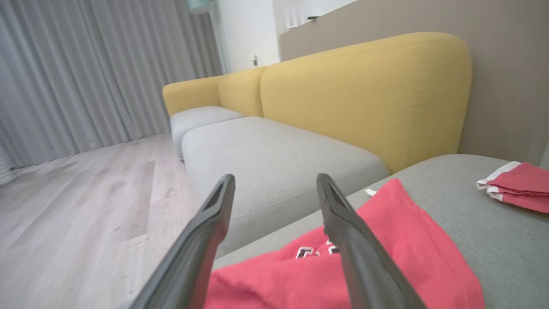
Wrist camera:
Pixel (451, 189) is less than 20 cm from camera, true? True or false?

false

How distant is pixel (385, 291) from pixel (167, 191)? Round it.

approx 150 cm

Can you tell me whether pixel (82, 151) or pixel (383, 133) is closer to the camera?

I'd say pixel (383, 133).

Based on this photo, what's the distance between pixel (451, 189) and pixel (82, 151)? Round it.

Roughly 379 cm in a straight line.

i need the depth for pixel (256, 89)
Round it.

Approximately 153 cm.

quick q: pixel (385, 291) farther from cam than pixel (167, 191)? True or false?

false

